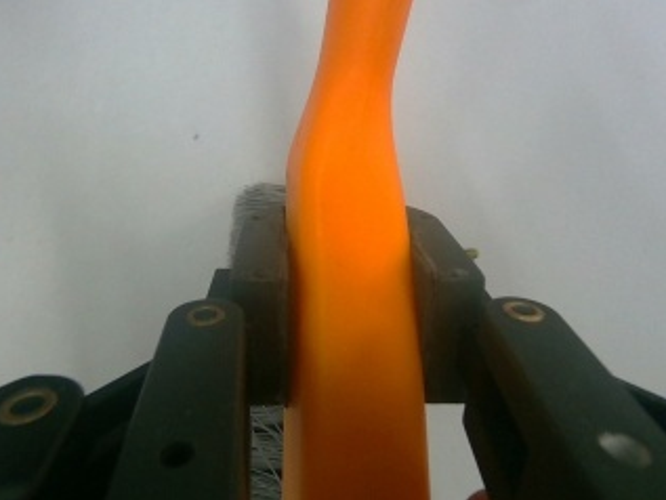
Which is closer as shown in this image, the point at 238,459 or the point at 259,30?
the point at 238,459

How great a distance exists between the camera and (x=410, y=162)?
158mm

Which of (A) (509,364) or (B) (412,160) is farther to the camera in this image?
(B) (412,160)

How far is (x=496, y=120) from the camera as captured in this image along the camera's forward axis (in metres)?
0.163

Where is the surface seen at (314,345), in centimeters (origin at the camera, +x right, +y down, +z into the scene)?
(-0.3, 1.6, 7.7)

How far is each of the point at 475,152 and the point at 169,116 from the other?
10.8cm

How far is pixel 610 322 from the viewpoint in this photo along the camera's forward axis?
0.476 ft

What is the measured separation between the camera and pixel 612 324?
145 millimetres

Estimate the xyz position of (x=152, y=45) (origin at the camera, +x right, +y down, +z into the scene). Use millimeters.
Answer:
(-68, -77, 167)

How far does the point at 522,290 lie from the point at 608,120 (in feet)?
0.234

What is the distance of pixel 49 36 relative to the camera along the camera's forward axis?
0.548ft

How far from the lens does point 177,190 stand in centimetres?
15.2

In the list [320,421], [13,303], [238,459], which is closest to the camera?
[238,459]

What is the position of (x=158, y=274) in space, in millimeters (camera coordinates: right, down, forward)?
(-56, 8, 143)

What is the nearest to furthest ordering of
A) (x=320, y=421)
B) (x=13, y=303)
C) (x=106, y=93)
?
(x=320, y=421) < (x=13, y=303) < (x=106, y=93)

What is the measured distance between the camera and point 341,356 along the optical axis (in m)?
0.076

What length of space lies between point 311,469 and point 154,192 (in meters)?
0.112

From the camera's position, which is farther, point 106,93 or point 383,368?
point 106,93

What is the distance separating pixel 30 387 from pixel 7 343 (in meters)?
0.099

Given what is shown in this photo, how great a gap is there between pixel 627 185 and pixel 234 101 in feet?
0.450

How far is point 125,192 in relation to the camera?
15.1 centimetres

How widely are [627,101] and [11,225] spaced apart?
0.217 m

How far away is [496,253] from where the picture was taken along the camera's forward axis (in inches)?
5.90
